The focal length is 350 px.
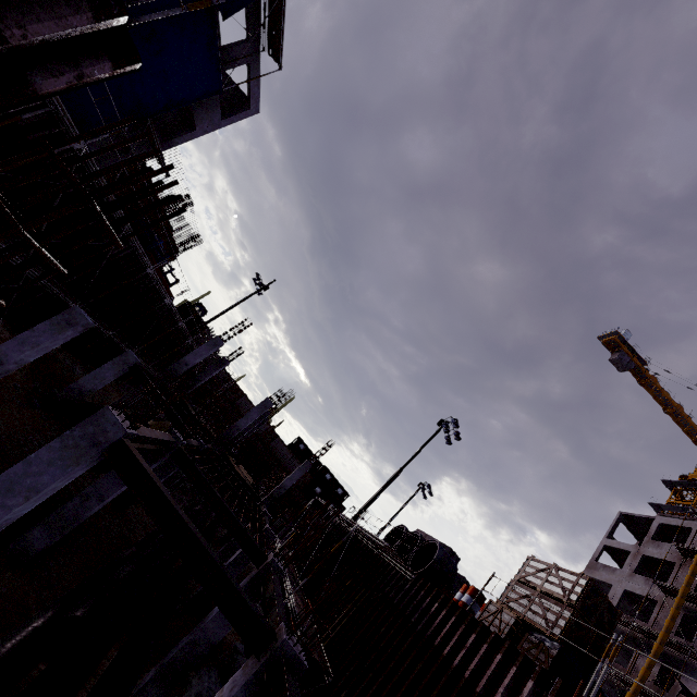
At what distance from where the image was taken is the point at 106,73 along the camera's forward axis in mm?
4180

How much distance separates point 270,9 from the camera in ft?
58.9

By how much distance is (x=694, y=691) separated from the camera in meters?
23.5

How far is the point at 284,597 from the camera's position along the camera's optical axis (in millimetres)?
19594

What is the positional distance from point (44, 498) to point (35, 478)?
1.91ft

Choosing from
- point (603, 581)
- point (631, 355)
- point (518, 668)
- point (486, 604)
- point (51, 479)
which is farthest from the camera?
point (631, 355)

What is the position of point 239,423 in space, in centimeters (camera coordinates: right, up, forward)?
(-650, -443, 2069)

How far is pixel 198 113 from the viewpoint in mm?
20594

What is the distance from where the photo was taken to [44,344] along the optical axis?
1067cm

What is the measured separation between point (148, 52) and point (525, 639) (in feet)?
80.5

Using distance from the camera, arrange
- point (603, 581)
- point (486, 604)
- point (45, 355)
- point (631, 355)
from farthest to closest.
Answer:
point (631, 355), point (603, 581), point (45, 355), point (486, 604)

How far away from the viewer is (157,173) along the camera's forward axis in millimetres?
2295

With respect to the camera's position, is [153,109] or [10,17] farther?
[153,109]

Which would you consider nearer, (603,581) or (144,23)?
(144,23)

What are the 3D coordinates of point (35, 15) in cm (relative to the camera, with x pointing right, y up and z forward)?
(-308, 327, 342)

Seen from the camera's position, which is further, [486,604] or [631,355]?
[631,355]

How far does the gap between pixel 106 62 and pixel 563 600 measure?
1383 cm

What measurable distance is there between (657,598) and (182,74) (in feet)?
163

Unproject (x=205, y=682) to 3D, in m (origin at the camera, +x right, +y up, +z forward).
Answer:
(-3.58, -8.34, 8.71)

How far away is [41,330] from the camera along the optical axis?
1068cm

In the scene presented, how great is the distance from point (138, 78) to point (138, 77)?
0.14ft

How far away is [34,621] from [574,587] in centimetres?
1174

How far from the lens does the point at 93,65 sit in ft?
13.2
